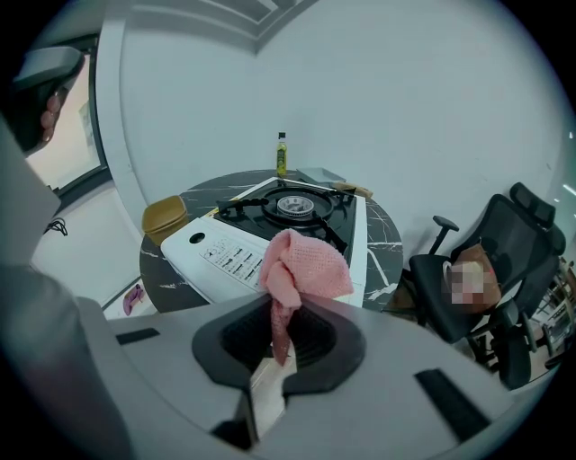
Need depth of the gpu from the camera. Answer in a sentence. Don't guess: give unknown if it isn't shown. unknown
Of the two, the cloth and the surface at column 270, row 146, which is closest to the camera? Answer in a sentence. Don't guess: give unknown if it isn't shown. When the cloth and the surface at column 270, row 146 are compared by distance to the camera, the closer is the cloth.
